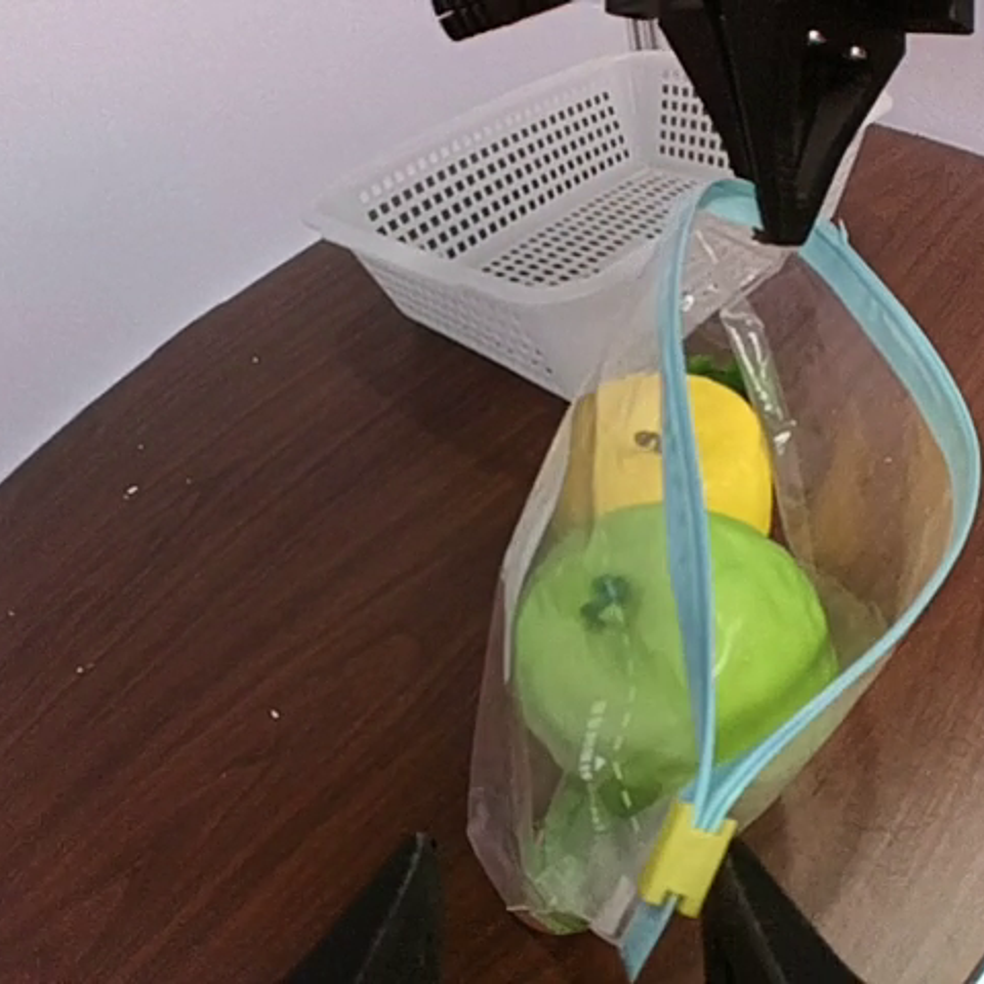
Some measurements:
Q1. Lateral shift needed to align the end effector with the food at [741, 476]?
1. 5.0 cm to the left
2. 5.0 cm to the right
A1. 2

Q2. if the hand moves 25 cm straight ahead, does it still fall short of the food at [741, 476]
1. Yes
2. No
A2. 2

